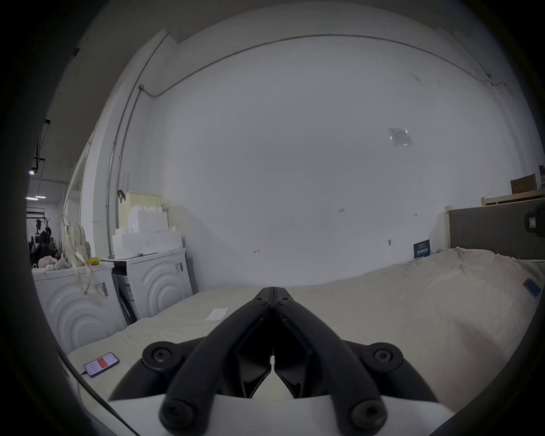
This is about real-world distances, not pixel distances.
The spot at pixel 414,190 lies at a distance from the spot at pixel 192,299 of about 1.765 m.
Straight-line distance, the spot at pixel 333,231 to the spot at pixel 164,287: 1.225 m.
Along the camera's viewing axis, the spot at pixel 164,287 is 0.876 m out.
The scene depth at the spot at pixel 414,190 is 0.898 m.
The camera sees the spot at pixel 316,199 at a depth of 1.076 m.
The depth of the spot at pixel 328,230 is 1.050 m.
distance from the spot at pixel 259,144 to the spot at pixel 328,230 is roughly 0.828 m
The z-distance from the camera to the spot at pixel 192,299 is 0.896 m.
